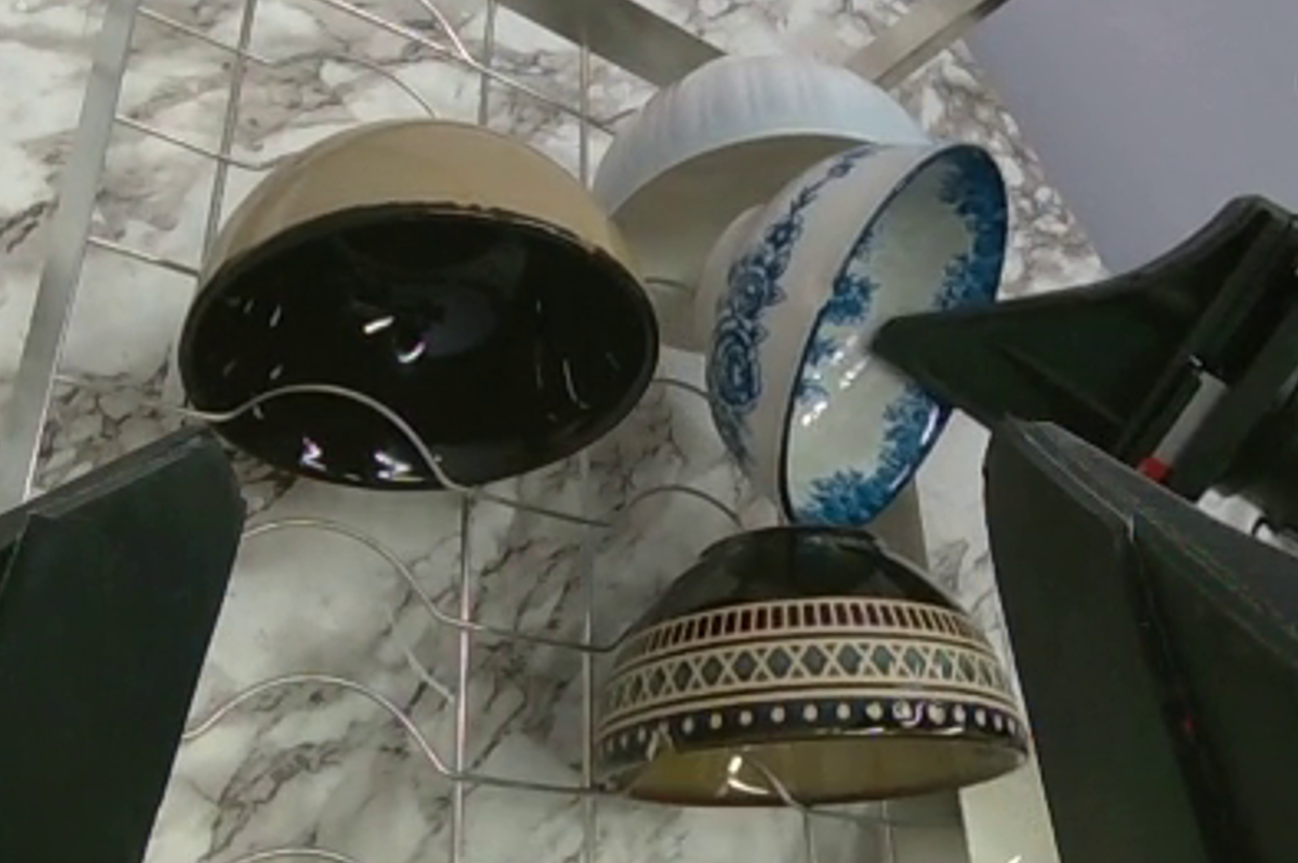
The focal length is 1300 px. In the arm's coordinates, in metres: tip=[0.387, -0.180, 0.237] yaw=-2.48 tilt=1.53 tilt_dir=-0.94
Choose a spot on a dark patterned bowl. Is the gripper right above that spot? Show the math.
Dark patterned bowl: at (808, 670)
Where the gripper would land: (13, 838)
Error right in the image ≈ 0.129 m
Error up in the image ≈ 0.032 m
Image right, in the arm's axes = (cos(yaw), sin(yaw)) = (cos(-2.48), sin(-2.48)) = (-0.789, -0.614)
Image up, in the arm's axes = (-sin(yaw), cos(yaw)) = (0.614, -0.789)
Move = error right × image right + error up × image up = 0.129 × (-0.789, -0.614) + 0.032 × (0.614, -0.789) = (-0.082, -0.104) m
Target = tip + move = (0.387, -0.180) + (-0.082, -0.104) = (0.305, -0.284) m
Length of the move = √((-0.082)² + (-0.104)²) = 0.132 m
Lined up (within 0.02 m)? 0.132 ≥ 0.02, so no
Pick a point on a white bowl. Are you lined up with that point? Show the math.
White bowl: at (785, 340)
Where the gripper would land: (13, 838)
Error right in the image ≈ 0.113 m
Error up in the image ≈ 0.108 m
Image right, in the arm's axes = (cos(yaw), sin(yaw)) = (cos(-2.48), sin(-2.48)) = (-0.789, -0.614)
Image up, in the arm's axes = (-sin(yaw), cos(yaw)) = (0.614, -0.789)
Move = error right × image right + error up × image up = 0.113 × (-0.789, -0.614) + 0.108 × (0.614, -0.789) = (-0.023, -0.155) m
Target = tip + move = (0.387, -0.180) + (-0.023, -0.155) = (0.364, -0.335) m
Length of the move = √((-0.023)² + (-0.155)²) = 0.157 m
Lined up (within 0.02 m)? 0.157 ≥ 0.02, so no
